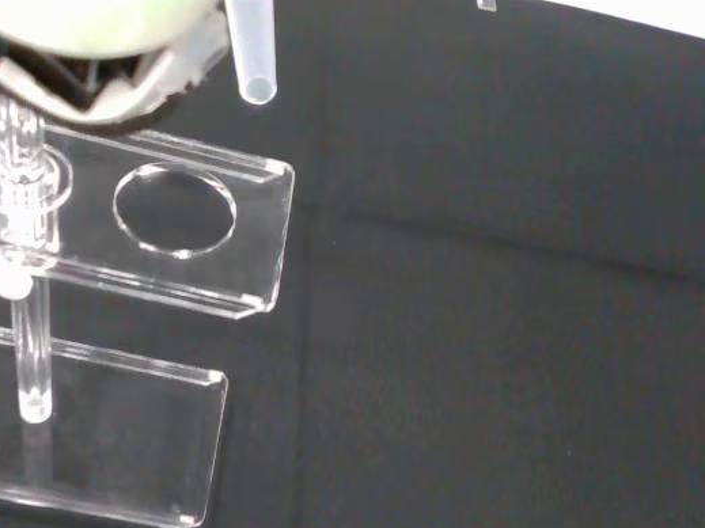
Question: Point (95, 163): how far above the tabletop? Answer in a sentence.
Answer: Measured up from the tabletop, point (95, 163) is at 18.9 cm.

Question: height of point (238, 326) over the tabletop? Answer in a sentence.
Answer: Measured up from the tabletop, point (238, 326) is at 0.0 cm.

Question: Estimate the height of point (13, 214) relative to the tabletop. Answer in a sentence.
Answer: Measured up from the tabletop, point (13, 214) is at 19.5 cm.

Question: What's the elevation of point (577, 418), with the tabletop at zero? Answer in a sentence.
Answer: Point (577, 418) is 0.0 cm above the tabletop.

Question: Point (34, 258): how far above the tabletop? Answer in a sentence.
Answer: Relative to the tabletop, the height of point (34, 258) is 18.5 cm.

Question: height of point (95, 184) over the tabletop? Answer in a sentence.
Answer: Point (95, 184) is 18.8 cm above the tabletop.

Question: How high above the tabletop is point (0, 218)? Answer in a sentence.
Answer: Point (0, 218) is 19.3 cm above the tabletop.

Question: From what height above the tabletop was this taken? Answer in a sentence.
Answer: The lens's height over the tabletop is 42.2 cm.

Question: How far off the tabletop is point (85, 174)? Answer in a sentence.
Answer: Relative to the tabletop, the height of point (85, 174) is 18.9 cm.

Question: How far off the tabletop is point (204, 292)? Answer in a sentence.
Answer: Relative to the tabletop, the height of point (204, 292) is 18.6 cm.

